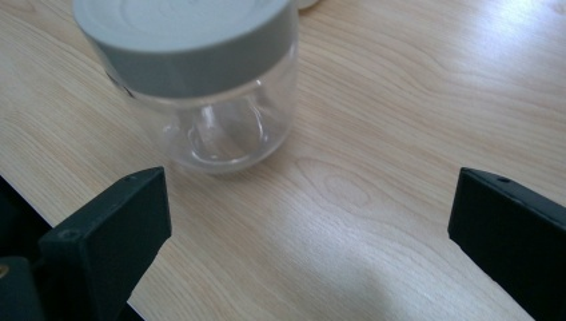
**What's the depth of pixel [550, 28] in this frame in cm?**
21.6 cm

**What's the depth of pixel [347, 210] in this frame in cm?**
14.9 cm

**What's the depth of pixel [430, 40] in this frame in cm?**
21.3 cm

